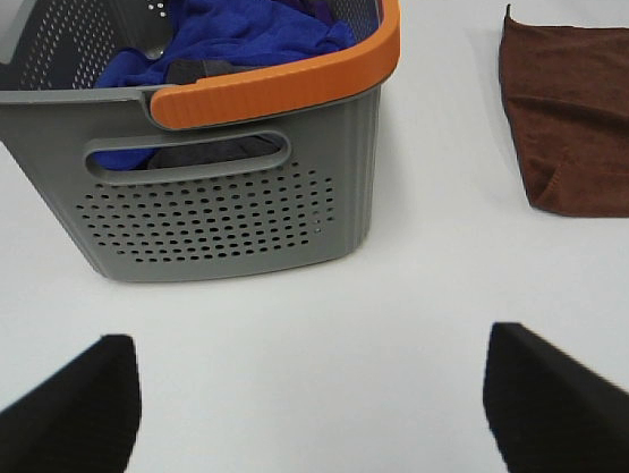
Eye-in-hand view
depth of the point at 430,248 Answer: Looking through the camera, the point at 430,248 is about 45.1 cm away.
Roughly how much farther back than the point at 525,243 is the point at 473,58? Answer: Along the depth axis, the point at 473,58 lies beyond the point at 525,243 by 16.4 cm.
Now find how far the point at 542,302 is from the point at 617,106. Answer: The direct distance between the point at 617,106 and the point at 542,302 works out to 24.7 cm.
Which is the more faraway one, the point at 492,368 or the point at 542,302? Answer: Seen from the camera, of the point at 492,368 and the point at 542,302 the further one is the point at 542,302.
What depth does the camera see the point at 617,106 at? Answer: The camera is separated from the point at 617,106 by 54.1 cm.
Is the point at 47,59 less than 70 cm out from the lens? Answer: yes
